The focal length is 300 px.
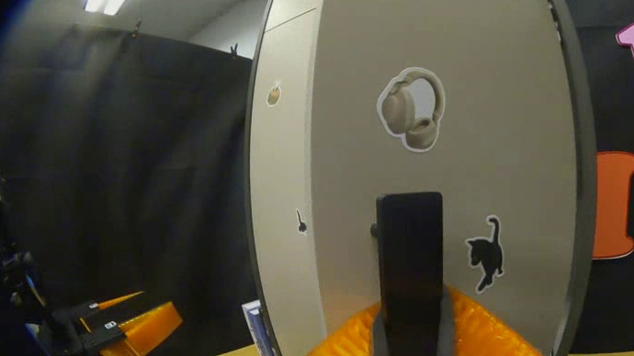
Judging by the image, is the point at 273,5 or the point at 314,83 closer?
the point at 314,83

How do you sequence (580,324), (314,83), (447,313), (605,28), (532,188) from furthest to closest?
1. (580,324)
2. (605,28)
3. (532,188)
4. (314,83)
5. (447,313)

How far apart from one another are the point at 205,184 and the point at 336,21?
49.72 inches

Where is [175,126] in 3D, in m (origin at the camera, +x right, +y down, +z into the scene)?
(-0.709, -0.270, 1.298)

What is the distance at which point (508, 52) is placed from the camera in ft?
0.567

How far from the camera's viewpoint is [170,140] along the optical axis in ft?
4.212

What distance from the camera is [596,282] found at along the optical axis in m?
0.484

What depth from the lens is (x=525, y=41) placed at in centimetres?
18.0

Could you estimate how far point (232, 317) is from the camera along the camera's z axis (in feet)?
4.062

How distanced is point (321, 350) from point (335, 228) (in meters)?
0.071

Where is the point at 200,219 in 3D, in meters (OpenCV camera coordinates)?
(-0.543, 0.207, 1.265)

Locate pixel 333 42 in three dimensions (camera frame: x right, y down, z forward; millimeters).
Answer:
(5, -88, 153)

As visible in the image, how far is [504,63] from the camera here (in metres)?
0.171

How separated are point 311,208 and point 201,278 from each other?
4.283 ft

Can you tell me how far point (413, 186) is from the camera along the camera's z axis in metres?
0.149

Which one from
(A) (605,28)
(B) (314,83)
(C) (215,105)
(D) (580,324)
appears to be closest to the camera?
(B) (314,83)

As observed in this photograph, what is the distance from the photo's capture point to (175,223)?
122.8 centimetres

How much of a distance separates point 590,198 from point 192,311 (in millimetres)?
1485

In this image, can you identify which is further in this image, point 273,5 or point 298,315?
point 273,5

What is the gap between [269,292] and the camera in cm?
54.2

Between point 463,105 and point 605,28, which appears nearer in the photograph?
point 463,105

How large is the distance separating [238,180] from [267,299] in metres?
0.879

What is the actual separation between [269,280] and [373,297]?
0.434 m
